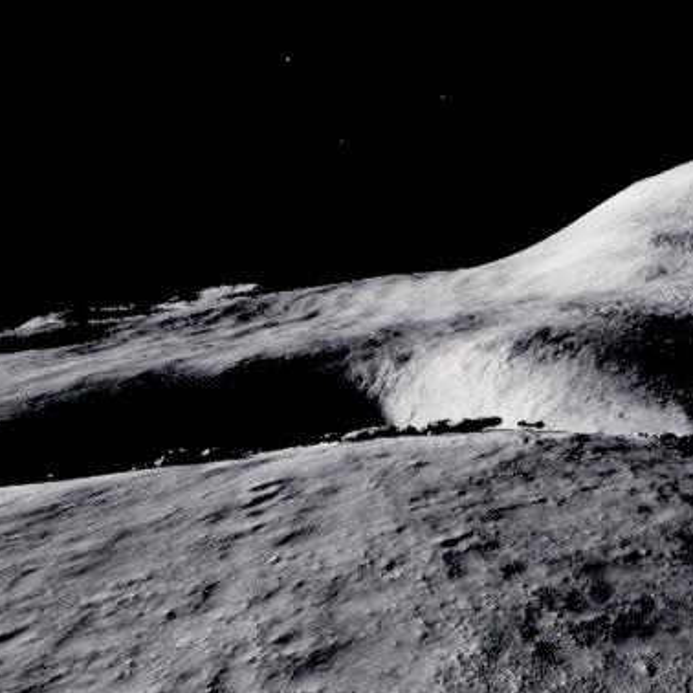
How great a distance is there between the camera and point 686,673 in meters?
6.95

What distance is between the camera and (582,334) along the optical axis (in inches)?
3314

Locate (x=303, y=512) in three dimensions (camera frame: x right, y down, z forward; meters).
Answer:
(-0.99, 3.77, 12.71)

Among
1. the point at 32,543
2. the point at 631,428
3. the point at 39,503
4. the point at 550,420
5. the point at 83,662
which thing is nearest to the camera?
the point at 83,662

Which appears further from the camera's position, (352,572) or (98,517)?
(98,517)

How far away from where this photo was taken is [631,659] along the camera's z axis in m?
7.21

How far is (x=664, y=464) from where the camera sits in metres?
15.6

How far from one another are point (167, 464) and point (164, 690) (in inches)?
583

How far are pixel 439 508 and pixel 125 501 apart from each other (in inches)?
324

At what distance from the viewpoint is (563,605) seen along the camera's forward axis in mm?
8450

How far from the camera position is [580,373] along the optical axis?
73866mm

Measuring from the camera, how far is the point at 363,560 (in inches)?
396

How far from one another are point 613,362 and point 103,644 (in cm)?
7549

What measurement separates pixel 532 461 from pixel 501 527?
16.1ft

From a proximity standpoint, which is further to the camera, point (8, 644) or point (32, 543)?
point (32, 543)

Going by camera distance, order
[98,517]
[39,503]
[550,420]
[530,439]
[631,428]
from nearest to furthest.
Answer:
[98,517], [39,503], [530,439], [631,428], [550,420]

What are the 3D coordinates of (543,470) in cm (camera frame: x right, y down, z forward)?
(474, 319, 1498)

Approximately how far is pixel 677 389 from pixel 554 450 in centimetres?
5754

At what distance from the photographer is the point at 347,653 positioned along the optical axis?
734 centimetres

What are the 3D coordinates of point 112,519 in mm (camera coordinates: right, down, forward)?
(-5742, 4302, 13326)

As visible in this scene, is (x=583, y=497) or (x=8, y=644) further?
(x=583, y=497)

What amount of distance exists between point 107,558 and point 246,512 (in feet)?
10.8

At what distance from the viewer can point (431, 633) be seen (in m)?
7.75
